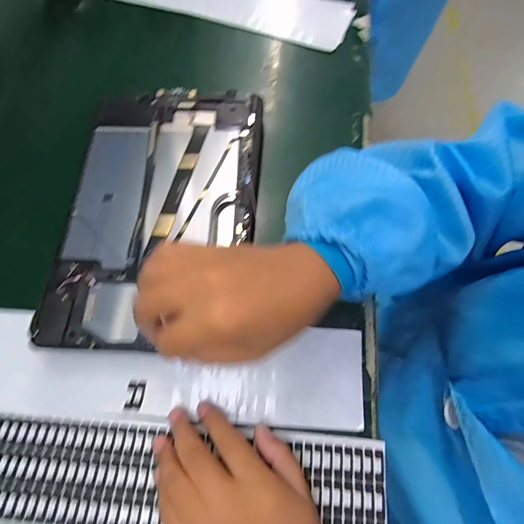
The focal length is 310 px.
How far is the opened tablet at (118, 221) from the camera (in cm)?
25.3
